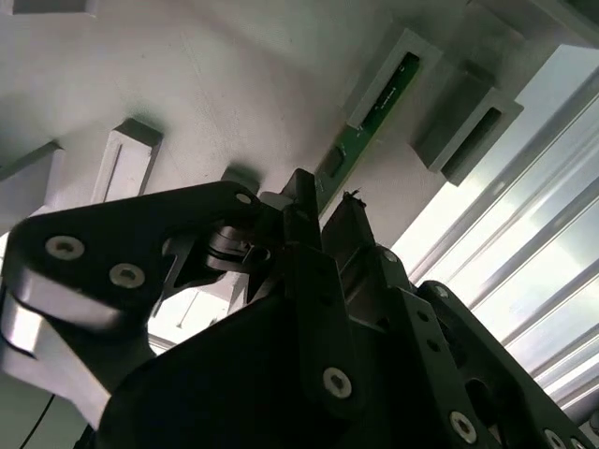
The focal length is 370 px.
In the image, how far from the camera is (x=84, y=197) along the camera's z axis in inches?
6.96

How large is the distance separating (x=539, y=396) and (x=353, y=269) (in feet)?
0.195

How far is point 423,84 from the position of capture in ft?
0.475

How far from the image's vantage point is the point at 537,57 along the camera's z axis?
0.454 feet

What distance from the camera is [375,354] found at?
0.082 metres

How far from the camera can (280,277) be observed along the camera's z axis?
0.305 feet

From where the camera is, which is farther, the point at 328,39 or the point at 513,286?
the point at 513,286

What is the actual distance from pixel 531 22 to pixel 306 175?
0.291ft

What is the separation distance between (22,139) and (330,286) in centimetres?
16.0

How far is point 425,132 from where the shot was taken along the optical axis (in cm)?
15.4

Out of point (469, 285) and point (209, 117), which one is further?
point (469, 285)

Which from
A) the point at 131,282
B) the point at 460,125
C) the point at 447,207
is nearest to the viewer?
the point at 131,282

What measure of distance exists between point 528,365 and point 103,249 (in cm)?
26.7

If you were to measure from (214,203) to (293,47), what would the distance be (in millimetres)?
75

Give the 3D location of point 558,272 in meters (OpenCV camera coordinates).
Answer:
(0.142, 0.028, 0.200)

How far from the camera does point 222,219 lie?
10.0cm

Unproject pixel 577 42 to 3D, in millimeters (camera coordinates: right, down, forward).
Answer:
(82, -53, 108)

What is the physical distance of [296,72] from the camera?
0.473ft

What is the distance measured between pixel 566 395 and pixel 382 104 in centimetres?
25.6

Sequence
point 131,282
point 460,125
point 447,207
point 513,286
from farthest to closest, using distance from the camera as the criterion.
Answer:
1. point 513,286
2. point 447,207
3. point 460,125
4. point 131,282

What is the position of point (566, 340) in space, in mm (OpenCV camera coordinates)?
(166, 73, 227)

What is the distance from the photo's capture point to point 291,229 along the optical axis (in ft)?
0.351
